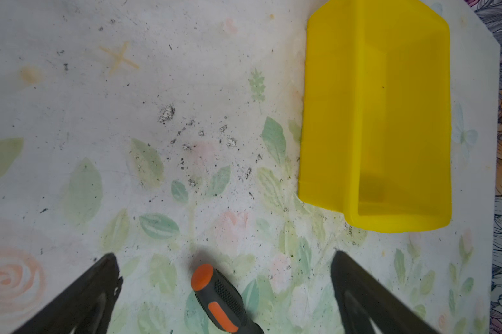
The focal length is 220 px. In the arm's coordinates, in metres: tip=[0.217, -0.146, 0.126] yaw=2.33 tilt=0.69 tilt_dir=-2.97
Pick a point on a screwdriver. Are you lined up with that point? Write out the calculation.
Screwdriver: at (219, 299)
Spot straight below the gripper: (172, 215)
Offset right in the image ≈ 0.035 m
Offset up in the image ≈ -0.062 m
Image right, in the arm's axes = (cos(yaw), sin(yaw)) = (cos(2.33), sin(2.33)) = (-0.688, 0.725)
Image up, in the arm's axes = (-sin(yaw), cos(yaw)) = (-0.725, -0.688)
Move = offset right · image right + offset up · image up = 0.035 · (-0.688, 0.725) + (-0.062) · (-0.725, -0.688) = (0.021, 0.068) m
Target = tip + move = (0.217, -0.146) + (0.021, 0.068) = (0.238, -0.078) m
Length of the move = √(0.021² + 0.068²) = 0.071 m
Lined up (within 0.02 m)? 0.071 ≥ 0.02, so no
